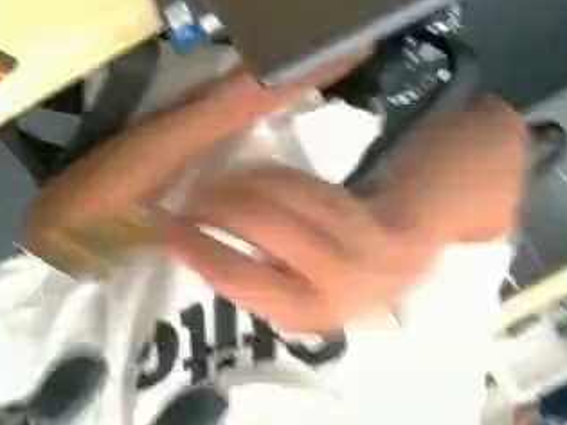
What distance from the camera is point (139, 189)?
734 millimetres

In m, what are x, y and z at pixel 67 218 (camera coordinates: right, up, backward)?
(-0.209, -0.006, -0.736)

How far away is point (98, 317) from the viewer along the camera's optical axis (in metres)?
0.733

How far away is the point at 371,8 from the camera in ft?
0.881

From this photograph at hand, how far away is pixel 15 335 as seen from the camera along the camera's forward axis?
28.43 inches

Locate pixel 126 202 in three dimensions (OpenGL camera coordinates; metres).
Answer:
(-0.150, 0.009, -0.737)

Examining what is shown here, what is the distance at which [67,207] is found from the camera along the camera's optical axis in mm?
735

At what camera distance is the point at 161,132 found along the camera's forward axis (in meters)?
0.724

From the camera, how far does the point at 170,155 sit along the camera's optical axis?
0.728 metres

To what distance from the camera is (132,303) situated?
2.389 feet

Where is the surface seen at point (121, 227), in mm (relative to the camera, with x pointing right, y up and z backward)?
(-159, -15, -749)

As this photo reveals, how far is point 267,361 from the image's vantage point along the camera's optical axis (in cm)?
72.7
